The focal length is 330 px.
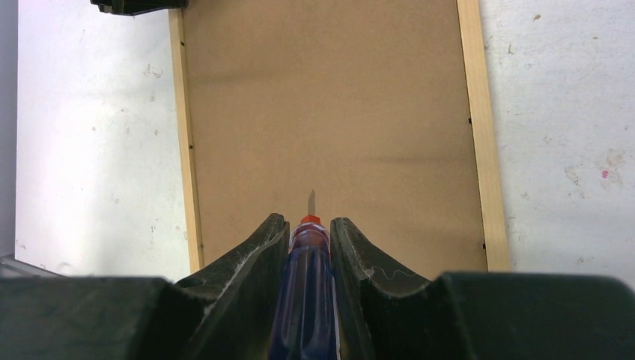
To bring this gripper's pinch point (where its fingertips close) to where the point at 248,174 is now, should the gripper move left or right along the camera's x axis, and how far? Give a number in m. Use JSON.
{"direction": "left", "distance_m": 0.072}

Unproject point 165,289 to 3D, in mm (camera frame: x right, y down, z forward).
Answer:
(-16, 12, 35)

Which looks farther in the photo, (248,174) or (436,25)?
(248,174)

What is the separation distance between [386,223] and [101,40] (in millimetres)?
494

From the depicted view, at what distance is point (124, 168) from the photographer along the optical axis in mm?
465

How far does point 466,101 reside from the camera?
27.3 centimetres

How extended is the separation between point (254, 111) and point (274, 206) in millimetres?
108

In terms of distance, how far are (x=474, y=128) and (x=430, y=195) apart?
66mm

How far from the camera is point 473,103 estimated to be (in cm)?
26.9

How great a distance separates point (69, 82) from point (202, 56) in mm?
286

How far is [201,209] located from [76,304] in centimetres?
39.2

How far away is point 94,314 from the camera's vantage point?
0.099ft

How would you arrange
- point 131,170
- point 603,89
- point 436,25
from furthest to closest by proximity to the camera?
point 131,170, point 436,25, point 603,89

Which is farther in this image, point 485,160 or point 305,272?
point 485,160

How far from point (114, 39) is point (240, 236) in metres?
0.352

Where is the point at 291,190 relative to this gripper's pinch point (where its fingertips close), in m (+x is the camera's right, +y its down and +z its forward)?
(-0.022, -0.007, 0.195)

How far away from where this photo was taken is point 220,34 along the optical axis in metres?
0.383

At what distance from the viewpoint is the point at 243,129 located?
370 millimetres

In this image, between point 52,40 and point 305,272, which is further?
point 52,40

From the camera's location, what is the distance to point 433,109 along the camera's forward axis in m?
0.284

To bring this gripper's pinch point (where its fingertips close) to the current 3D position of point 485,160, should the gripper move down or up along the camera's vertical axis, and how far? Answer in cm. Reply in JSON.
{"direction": "up", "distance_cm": 3.4}

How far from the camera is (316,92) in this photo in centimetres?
33.0

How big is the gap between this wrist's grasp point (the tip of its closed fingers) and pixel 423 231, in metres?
0.172

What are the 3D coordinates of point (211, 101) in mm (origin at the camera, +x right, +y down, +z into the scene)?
(-125, -94, 391)

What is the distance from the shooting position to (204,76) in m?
0.396

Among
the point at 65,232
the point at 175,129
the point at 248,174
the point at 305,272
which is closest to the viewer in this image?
the point at 305,272

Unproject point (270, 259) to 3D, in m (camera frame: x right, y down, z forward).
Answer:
(-0.014, 0.024, 0.099)
